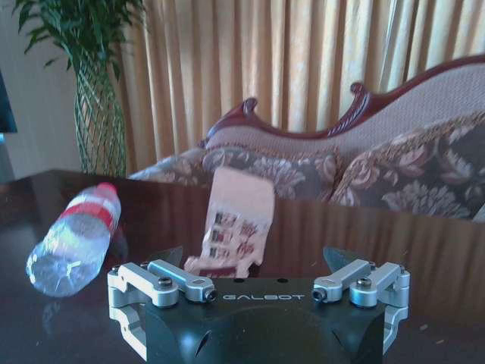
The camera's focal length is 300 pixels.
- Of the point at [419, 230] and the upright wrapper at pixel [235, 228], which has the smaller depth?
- The upright wrapper at pixel [235, 228] is closer.
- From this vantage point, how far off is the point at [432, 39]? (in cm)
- 173.3 cm or so.
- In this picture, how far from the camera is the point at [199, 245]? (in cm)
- It's 36.3 cm away.
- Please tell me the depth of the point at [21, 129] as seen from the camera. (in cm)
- The point at [21, 129] sits about 225.1 cm away.
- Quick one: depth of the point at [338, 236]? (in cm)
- Somewhere near 37.5 cm.
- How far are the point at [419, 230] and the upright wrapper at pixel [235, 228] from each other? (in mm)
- I'd say 248 mm.
